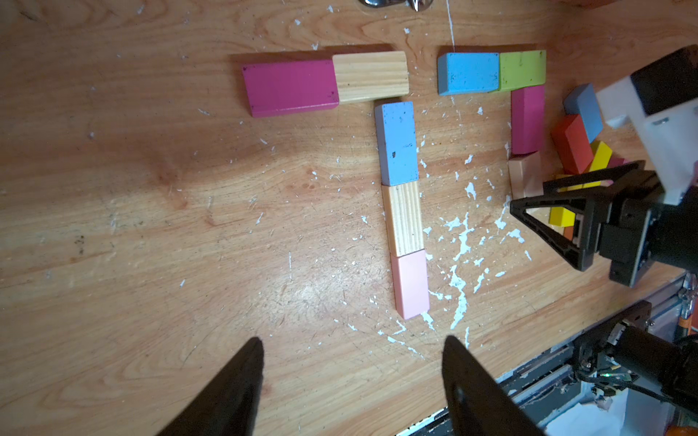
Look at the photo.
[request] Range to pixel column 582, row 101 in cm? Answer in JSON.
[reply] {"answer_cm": 27.0}
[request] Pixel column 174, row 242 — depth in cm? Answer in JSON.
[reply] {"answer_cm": 16.6}
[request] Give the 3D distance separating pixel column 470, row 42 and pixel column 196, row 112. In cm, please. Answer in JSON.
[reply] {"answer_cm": 23.3}
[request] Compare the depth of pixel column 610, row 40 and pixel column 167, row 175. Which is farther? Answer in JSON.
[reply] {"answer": "pixel column 610, row 40"}
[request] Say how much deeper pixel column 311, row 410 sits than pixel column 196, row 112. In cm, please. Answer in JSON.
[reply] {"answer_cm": 6.8}
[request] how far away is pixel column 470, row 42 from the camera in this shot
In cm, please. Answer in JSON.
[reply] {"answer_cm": 22.2}
